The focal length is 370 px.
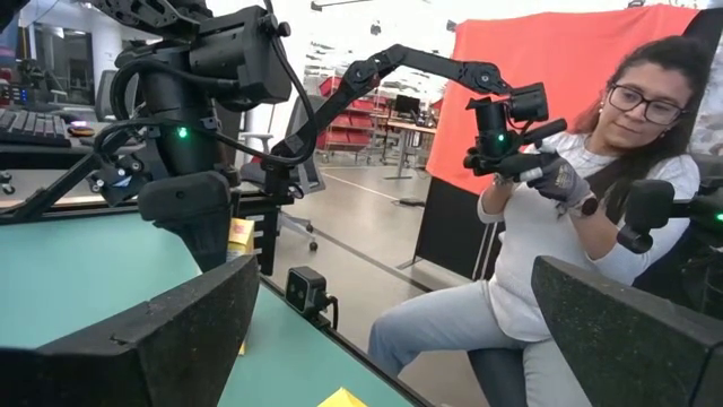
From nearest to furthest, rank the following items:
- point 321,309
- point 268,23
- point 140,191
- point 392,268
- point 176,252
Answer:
point 140,191
point 268,23
point 321,309
point 176,252
point 392,268

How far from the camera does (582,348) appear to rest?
0.086m

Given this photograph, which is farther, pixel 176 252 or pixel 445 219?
pixel 445 219

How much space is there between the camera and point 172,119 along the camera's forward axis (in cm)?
29.5

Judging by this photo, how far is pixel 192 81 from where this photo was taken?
0.968 ft

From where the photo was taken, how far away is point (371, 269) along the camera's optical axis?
7.219ft

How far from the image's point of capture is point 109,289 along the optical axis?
0.437m

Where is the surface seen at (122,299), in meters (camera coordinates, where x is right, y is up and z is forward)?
(-0.282, -0.107, 0.422)

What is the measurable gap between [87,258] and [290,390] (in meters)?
0.379

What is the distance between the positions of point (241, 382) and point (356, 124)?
4120mm

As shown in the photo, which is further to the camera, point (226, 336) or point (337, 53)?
point (337, 53)

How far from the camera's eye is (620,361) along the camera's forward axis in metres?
0.075

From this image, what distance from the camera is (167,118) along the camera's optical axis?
29.4 cm

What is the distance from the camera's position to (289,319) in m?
0.421

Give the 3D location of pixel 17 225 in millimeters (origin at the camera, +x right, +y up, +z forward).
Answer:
(-545, -29, 568)

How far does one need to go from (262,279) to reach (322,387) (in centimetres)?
20.8

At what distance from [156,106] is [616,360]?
331mm
